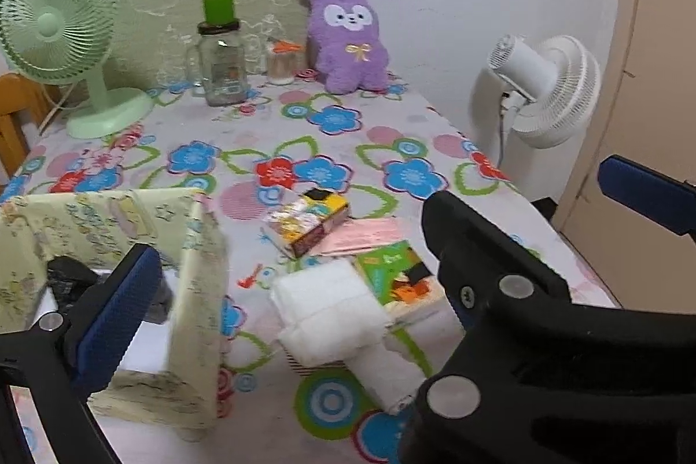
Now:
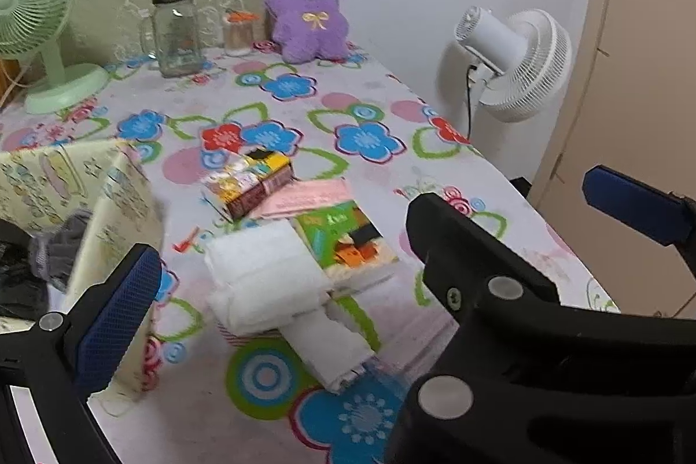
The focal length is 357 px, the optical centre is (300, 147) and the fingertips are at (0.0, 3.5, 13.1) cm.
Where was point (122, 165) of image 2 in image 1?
[199, 214]
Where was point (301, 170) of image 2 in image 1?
[354, 209]
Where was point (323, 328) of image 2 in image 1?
[383, 358]
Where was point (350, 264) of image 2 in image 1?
[406, 301]
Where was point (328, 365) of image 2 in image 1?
[387, 391]
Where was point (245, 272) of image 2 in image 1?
[311, 309]
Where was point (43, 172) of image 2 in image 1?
[110, 214]
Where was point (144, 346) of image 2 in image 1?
[217, 377]
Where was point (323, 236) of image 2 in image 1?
[381, 275]
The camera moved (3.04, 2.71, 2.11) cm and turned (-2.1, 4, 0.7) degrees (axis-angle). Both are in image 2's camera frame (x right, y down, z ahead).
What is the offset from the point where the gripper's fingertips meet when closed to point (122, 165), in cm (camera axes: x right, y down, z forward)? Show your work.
Same point in image 1: (199, 214)
Lens distortion: too large to triangulate
Depth by eye ≈ 21.1 cm
Right of the camera ≈ -11.6 cm
Down from the camera ≈ 1.2 cm
From the fingertips = (right, down, depth) - fingertips = (-11.6, 1.2, 21.1) - (0.0, 3.5, 13.1) = (-11.6, -2.3, 8.0) cm
Is that point where the fingertips would close? no
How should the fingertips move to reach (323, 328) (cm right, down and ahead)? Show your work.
Same point in image 1: (383, 358)
Lens distortion: too large to triangulate
Depth by eye ≈ 20.2 cm
Right of the camera ≈ 1.5 cm
Down from the camera ≈ 11.3 cm
From the fingertips = (right, down, depth) - fingertips = (1.5, 11.3, 20.2) - (0.0, 3.5, 13.1) = (1.5, 7.8, 7.1) cm
Is that point where the fingertips would close? no
